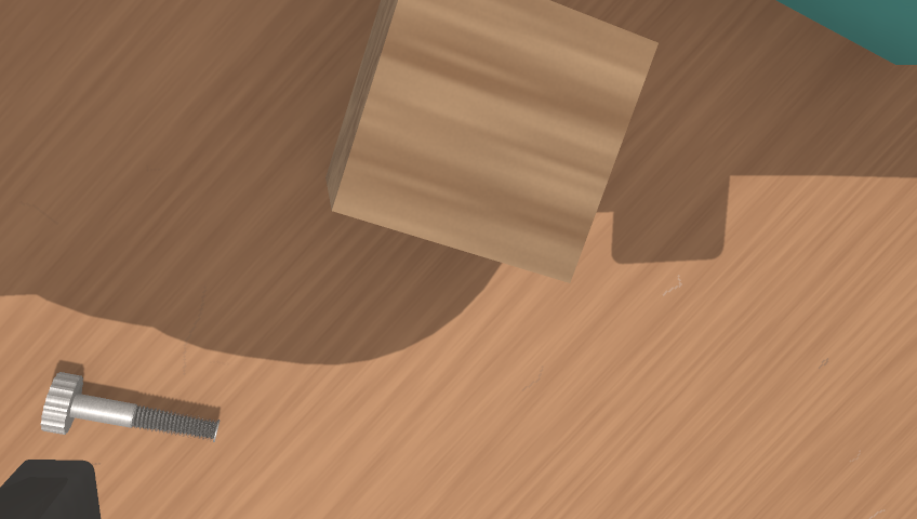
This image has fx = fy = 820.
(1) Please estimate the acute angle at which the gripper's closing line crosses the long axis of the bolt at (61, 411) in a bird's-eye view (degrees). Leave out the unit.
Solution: 15
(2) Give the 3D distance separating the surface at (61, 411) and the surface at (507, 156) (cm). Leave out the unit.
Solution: 12.2
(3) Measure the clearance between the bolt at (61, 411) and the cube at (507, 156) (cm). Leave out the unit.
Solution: 6.7
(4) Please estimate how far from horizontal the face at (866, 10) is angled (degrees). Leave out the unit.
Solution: 90
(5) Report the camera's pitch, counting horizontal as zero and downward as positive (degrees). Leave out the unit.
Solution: 73
